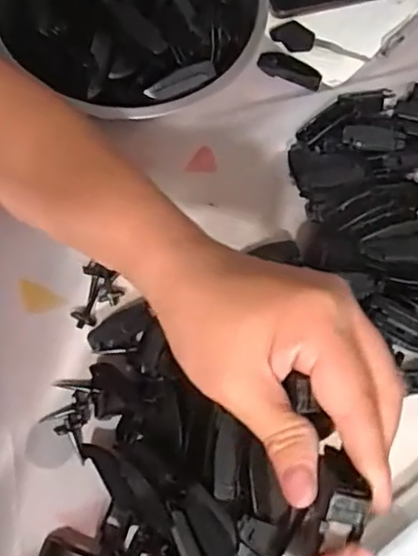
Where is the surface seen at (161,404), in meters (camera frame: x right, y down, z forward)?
(-0.030, 0.079, 0.382)

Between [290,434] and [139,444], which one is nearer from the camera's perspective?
[290,434]

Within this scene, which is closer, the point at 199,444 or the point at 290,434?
the point at 290,434

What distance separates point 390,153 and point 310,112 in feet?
0.23

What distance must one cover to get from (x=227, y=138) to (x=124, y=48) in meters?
0.10

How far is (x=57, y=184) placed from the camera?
0.29 meters

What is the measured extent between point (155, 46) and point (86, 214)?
0.18 metres

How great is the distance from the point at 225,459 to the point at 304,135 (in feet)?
0.79

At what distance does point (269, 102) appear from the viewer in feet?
1.50

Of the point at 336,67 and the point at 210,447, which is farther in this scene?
the point at 336,67

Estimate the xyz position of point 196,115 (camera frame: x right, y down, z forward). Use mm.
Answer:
(-10, -127, 449)

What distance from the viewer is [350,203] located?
1.368ft

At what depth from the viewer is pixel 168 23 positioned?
403 mm

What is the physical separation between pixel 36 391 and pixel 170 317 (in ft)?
0.62

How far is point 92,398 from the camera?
402mm

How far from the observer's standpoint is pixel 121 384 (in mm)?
392

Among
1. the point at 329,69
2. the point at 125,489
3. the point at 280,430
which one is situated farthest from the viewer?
the point at 329,69

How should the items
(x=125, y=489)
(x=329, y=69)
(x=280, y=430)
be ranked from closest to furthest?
1. (x=280, y=430)
2. (x=125, y=489)
3. (x=329, y=69)

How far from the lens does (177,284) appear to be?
0.821 feet

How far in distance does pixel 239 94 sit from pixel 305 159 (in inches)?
3.12

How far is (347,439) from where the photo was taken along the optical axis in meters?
0.23

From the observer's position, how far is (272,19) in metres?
0.47

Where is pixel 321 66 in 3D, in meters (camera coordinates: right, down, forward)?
(0.092, -0.174, 0.467)
